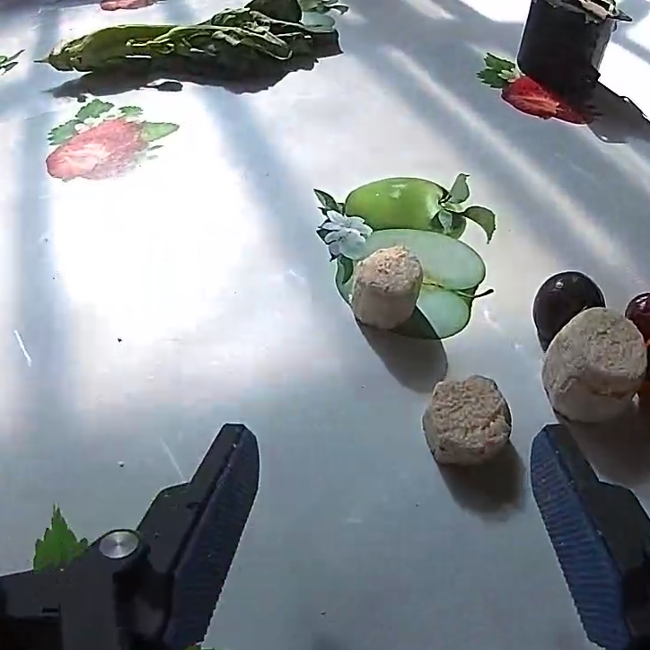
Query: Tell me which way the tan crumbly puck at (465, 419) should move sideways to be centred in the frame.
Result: left
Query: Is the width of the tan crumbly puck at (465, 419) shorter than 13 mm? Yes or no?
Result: no
